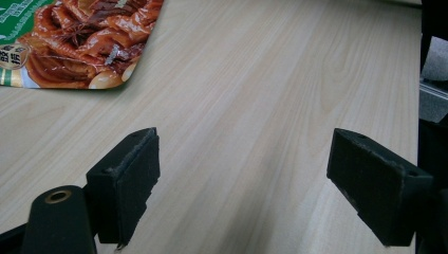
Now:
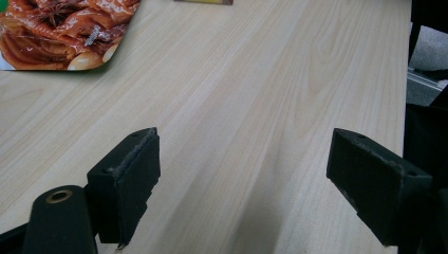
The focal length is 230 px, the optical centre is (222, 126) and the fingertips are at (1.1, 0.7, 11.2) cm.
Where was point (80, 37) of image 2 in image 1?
[101, 56]
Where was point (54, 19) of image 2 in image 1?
[76, 39]
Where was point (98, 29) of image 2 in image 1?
[117, 48]
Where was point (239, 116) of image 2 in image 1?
[253, 134]
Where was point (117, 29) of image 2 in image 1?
[135, 48]
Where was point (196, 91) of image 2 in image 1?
[211, 109]
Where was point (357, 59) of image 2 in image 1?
[368, 77]
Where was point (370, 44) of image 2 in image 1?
[381, 62]
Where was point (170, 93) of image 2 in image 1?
[186, 111]
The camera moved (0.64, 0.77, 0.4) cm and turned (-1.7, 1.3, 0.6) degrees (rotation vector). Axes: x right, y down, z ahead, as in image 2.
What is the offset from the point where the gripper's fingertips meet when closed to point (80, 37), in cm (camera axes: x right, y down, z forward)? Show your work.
Same point in image 1: (101, 56)
Lens distortion: small
Without the rotation = (101, 56) rotated by (1.7, -1.3, -0.6) degrees = (92, 49)
Shift in x = 92 - 80 = 12 px
Pixels from centre = 92 - 222 = -130 px
Depth = (focal length × move right - pixels from centre × move ahead) / shift = (230 × 0.64 - (-130) × 0.4) / 12 = (147.2 - (-52)) / 12 = 199.2 / 12 = 16.6 cm
Right of the camera ≈ -10.4 cm
Down from the camera ≈ -6.5 cm
From the fingertips = (right, down, depth) - fingertips = (-10.4, -6.5, 16.6) - (1.1, 0.7, 11.2) = (-11.5, -7.2, 5.4) cm
Between the fingers? no
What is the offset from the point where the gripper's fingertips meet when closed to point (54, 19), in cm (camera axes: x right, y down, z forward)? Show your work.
Same point in image 1: (76, 39)
Lens distortion: small
Without the rotation = (76, 39) rotated by (1.7, -1.3, -0.6) degrees = (66, 31)
Shift in x = 66 - 54 = 12 px
Pixels from centre = 66 - 222 = -156 px
Depth = (focal length × move right - pixels from centre × move ahead) / shift = (230 × 0.64 - (-156) × 0.4) / 12 = (147.2 - (-62.4)) / 12 = 209.6 / 12 = 17.5 cm
Right of the camera ≈ -13.0 cm
Down from the camera ≈ -8.2 cm
From the fingertips = (right, down, depth) - fingertips = (-13.0, -8.2, 17.5) - (1.1, 0.7, 11.2) = (-14.1, -8.9, 6.3) cm
Between the fingers? no
